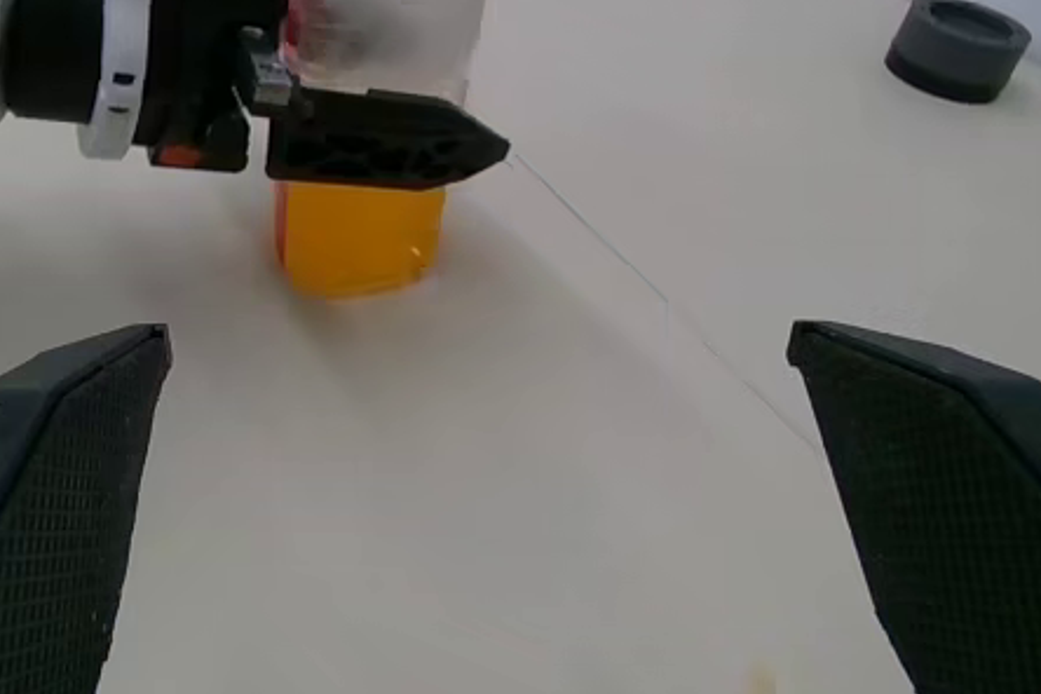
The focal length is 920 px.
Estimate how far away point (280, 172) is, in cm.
25.3
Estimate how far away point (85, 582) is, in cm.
7.6
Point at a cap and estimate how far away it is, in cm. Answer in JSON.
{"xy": [955, 50], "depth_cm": 47.4}
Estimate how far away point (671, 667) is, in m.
0.229
